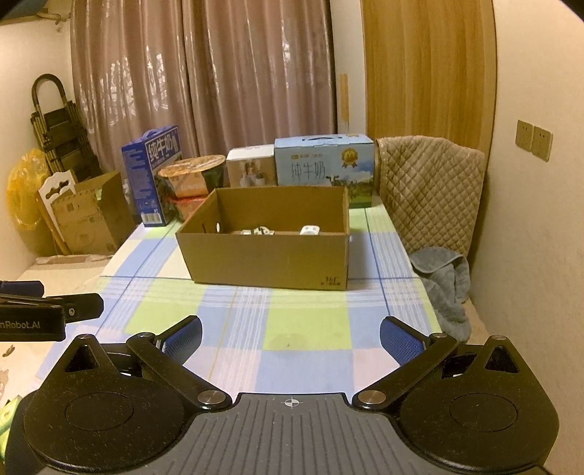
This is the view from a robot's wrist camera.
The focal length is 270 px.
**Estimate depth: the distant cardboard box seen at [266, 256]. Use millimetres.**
493 millimetres

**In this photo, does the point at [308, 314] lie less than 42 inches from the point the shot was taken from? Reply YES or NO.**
YES

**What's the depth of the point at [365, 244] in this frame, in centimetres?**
63.5 centimetres

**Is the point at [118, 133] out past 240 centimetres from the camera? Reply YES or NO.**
NO

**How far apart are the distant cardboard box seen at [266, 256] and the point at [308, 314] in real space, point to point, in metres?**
0.129 metres

